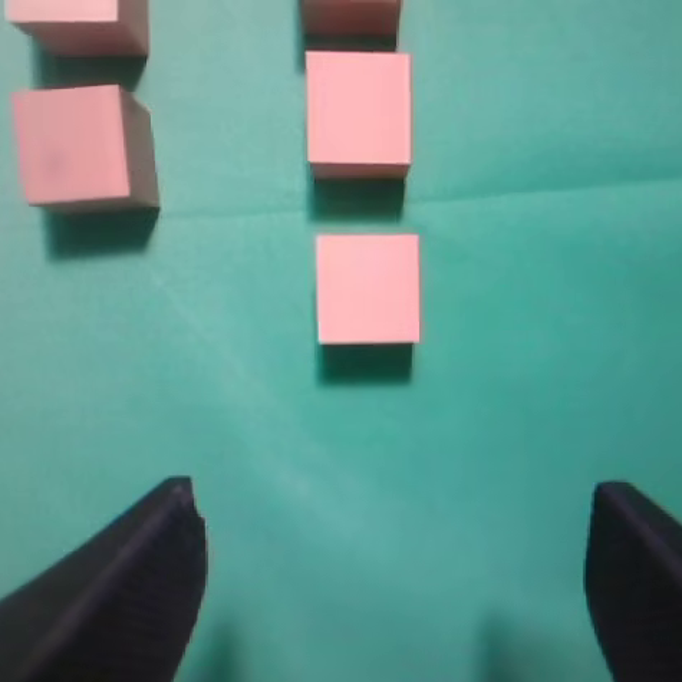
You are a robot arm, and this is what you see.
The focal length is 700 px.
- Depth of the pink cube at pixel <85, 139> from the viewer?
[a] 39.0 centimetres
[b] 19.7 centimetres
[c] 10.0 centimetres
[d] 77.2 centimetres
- b
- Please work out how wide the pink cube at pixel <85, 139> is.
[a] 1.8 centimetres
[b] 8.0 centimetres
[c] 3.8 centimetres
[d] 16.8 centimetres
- c
